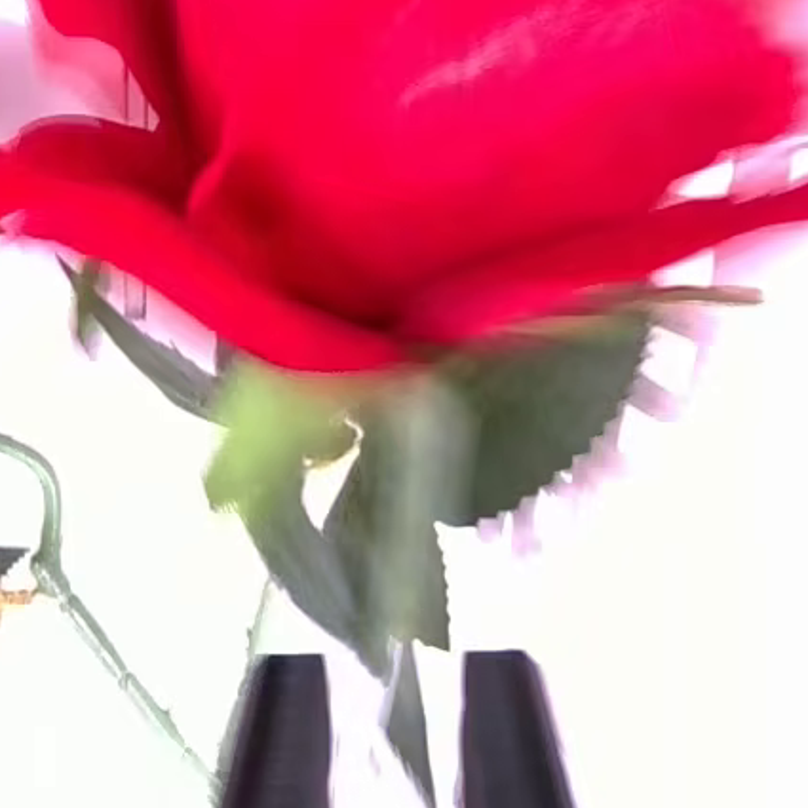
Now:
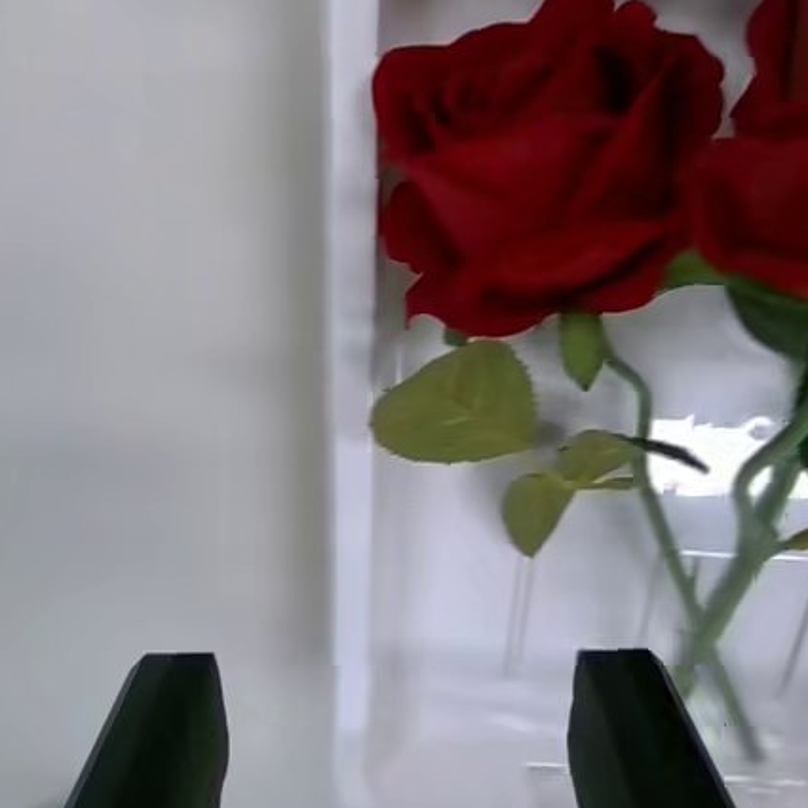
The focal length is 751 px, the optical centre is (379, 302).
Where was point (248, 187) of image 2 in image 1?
out of view
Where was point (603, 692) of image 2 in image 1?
on the gripper
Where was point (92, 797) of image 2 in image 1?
on the gripper
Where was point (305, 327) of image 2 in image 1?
out of view
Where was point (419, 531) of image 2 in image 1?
out of view
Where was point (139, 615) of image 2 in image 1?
out of view
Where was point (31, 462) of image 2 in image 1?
out of view
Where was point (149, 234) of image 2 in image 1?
out of view
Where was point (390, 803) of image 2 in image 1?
out of view
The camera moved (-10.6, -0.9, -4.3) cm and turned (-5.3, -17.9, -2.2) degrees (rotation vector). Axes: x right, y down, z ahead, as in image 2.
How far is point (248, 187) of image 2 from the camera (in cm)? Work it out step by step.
Same point in image 1: out of view, so can't triangulate
Depth: about 24.6 cm
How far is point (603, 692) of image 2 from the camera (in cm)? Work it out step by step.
Same point in image 1: it moves with the camera, so can't triangulate
Depth: about 9.8 cm
